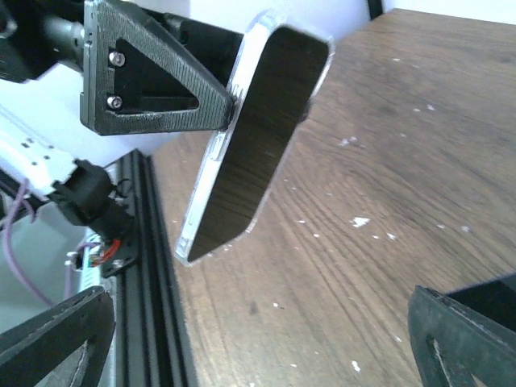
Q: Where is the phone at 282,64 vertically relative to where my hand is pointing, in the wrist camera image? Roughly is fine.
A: up: 64 mm
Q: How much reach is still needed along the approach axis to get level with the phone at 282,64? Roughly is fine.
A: about 79 mm
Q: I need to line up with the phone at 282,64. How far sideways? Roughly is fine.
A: right: 9 mm
